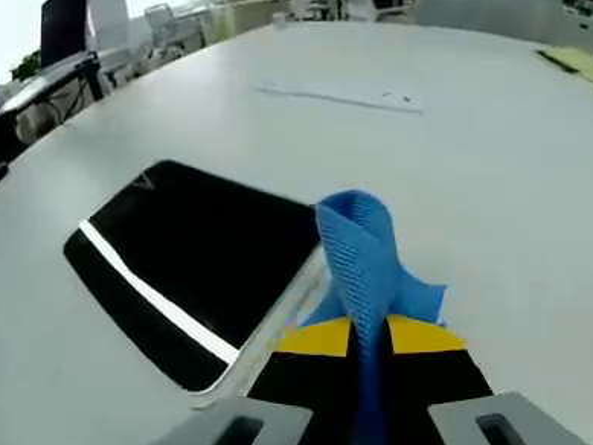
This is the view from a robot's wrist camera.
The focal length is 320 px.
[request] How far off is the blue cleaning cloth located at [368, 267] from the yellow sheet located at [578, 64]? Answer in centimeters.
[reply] 72.8 cm.
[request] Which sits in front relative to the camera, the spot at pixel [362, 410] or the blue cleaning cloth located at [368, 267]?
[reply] The spot at pixel [362, 410].
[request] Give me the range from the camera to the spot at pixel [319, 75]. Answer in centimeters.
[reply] 49.3 cm.
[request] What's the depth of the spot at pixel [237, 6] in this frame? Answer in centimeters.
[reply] 307.7 cm.
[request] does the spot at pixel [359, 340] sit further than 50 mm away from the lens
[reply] Yes.
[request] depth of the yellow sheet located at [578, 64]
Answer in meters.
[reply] 0.427 m.
